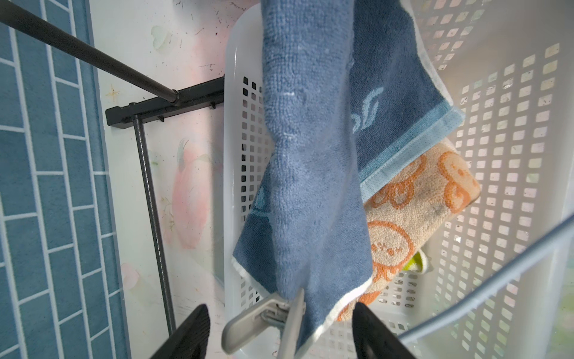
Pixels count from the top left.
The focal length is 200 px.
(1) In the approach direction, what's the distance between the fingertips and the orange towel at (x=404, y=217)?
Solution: 9.1cm
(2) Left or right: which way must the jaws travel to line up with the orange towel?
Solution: right
